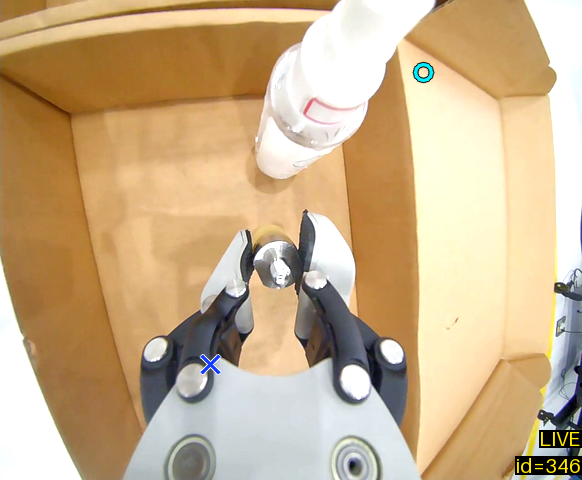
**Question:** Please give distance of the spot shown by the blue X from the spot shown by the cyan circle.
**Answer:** 0.188 m

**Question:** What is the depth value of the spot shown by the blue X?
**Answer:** 0.061 m

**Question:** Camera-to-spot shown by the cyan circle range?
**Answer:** 0.128 m

